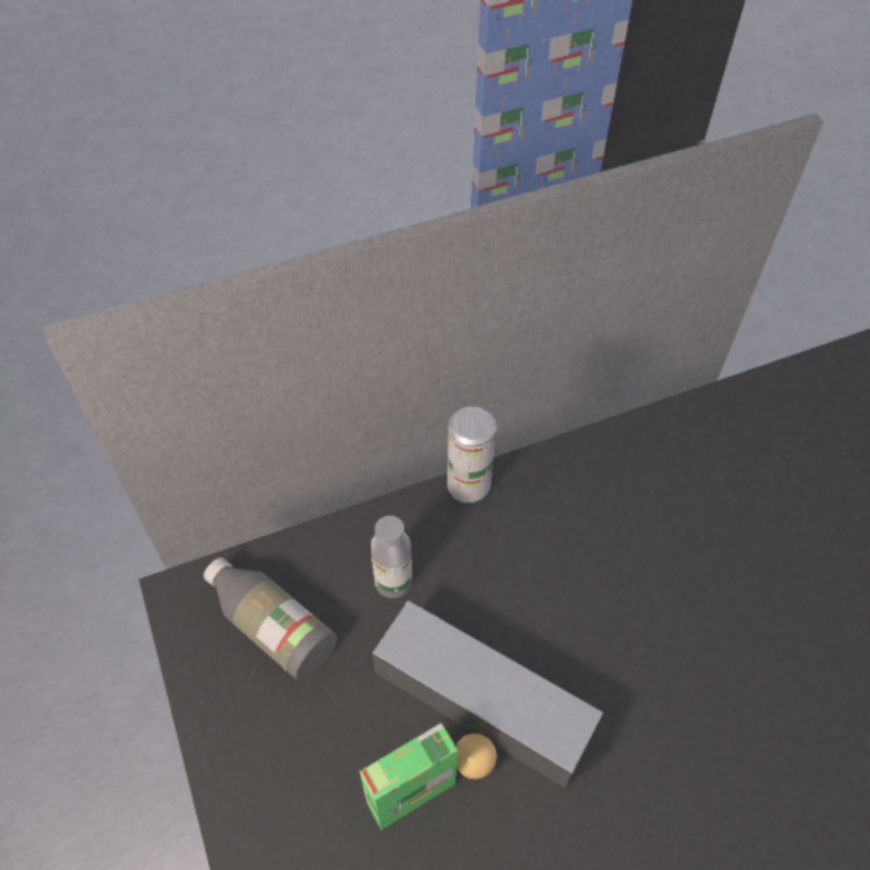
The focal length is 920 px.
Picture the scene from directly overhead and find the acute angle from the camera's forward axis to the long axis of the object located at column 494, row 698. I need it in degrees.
59

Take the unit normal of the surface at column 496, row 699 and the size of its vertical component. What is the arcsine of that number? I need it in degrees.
90

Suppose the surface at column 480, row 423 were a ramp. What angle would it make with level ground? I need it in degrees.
0

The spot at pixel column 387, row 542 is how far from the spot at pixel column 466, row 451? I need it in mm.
144

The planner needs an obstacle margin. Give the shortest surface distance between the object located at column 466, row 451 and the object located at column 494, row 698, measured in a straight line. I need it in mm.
165

